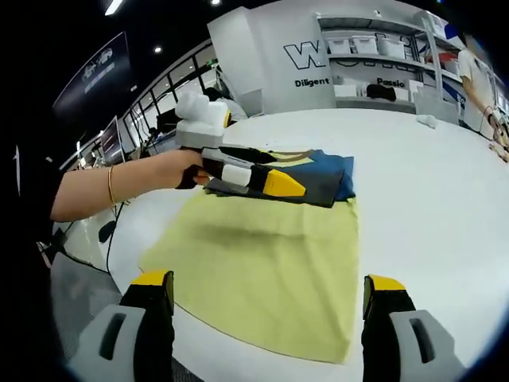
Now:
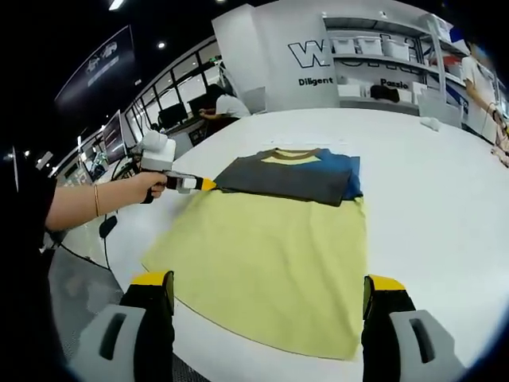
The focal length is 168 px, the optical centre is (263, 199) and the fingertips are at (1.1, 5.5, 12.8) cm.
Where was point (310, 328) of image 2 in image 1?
[300, 330]
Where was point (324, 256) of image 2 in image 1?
[315, 258]
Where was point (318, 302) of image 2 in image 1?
[308, 305]
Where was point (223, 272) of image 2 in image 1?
[216, 275]
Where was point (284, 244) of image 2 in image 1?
[276, 246]
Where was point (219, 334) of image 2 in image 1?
[212, 335]
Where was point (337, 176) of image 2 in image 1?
[329, 177]
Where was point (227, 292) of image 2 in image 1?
[220, 294]
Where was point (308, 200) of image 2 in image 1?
[300, 202]
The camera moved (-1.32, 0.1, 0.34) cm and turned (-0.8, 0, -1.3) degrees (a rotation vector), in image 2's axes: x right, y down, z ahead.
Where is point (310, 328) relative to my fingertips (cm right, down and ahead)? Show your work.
In image 1: (300, 330)
Lens distortion: too large to triangulate
Estimated depth ~ 13.0 cm
Right of the camera ~ 4.8 cm
Down from the camera ~ 13.3 cm
From the fingertips = (right, down, depth) - fingertips = (4.8, 13.3, 13.0) - (1.1, 5.5, 12.8) = (3.7, 7.8, 0.2) cm
Between the fingers? no
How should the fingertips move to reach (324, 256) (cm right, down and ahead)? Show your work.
In image 1: (315, 258)
Lens distortion: too large to triangulate
Estimated depth ~ 19.4 cm
Right of the camera ~ 7.7 cm
Down from the camera ~ 7.3 cm
From the fingertips = (right, down, depth) - fingertips = (7.7, 7.3, 19.4) - (1.1, 5.5, 12.8) = (6.6, 1.8, 6.6) cm
Between the fingers? no
